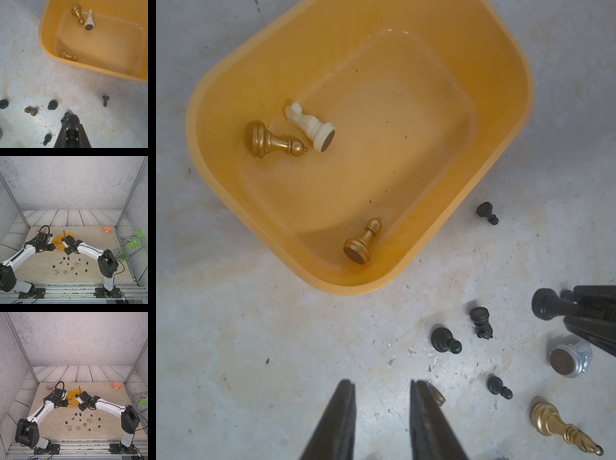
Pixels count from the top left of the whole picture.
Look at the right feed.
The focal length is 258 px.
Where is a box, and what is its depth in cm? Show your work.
Position in the image: (236, 68)
Edges: (273, 22), (458, 204)
Apparent span = √((458 − 273)² + (204 − 22)²) = 260 px
True span ≈ 16.6 cm
Depth = focal length × true span ÷ apparent span = 258 × 16.6 ÷ 260 = 16.5 cm
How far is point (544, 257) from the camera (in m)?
0.279
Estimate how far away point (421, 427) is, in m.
0.071
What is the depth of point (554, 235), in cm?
28.4
